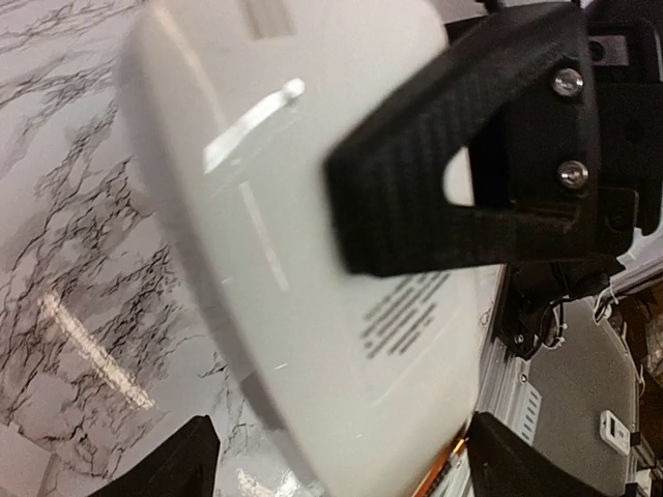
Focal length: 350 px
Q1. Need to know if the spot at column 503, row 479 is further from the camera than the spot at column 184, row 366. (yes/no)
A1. no

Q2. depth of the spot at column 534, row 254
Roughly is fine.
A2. about 6 cm

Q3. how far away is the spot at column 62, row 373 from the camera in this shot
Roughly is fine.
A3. about 16 cm

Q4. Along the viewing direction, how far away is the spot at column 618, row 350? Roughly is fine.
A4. about 56 cm

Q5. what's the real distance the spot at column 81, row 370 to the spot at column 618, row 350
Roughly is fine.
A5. about 86 cm

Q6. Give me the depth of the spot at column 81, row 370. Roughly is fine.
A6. about 16 cm

